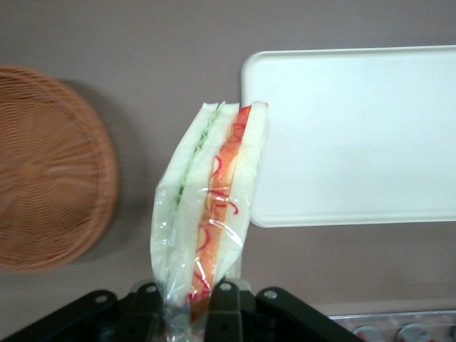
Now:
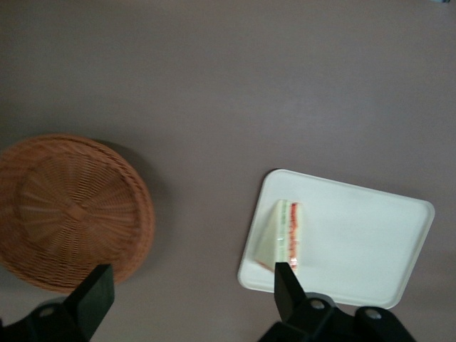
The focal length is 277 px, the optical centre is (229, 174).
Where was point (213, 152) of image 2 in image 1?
[168, 55]
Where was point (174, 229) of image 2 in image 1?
[150, 168]
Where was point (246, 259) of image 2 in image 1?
hidden
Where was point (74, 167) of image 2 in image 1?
[11, 116]
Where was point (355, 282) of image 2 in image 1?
[412, 187]
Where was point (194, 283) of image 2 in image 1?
hidden
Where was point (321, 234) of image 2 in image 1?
[341, 128]
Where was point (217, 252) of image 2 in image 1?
hidden
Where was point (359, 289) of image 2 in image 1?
[420, 196]
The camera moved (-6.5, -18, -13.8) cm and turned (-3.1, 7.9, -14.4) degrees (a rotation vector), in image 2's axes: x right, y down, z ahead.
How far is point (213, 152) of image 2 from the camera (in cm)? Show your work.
Match in image 1: (168, 55)
Lens distortion: small
Corrected for the turn = (168, 55) rotated by (3.1, -7.9, 14.4) degrees = (161, 15)
Shift in y = 15 − 152 = -137 px
Pixels from centre = 15 − 174 = -159 px
Depth = (focal length × move down − pixels from centre × move ahead) / shift = (277 × (-18) − (-159) × (-13.8)) / (-137) = (-4986 − 2194.2) / (-137) = -7180.2 / (-137) = 52.4 cm
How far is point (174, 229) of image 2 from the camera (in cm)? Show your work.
Match in image 1: (150, 168)
Lens distortion: small
Corrected for the turn = (150, 168) rotated by (3.1, -7.9, 14.4) degrees = (113, 127)
Shift in y = 127 − 229 = -102 px
Pixels from centre = 127 − 174 = -47 px
Depth = (focal length × move down − pixels from centre × move ahead) / shift = (277 × (-18) − (-47) × (-13.8)) / (-102) = (-4986 − 648.6) / (-102) = -5634.6 / (-102) = 55.2 cm
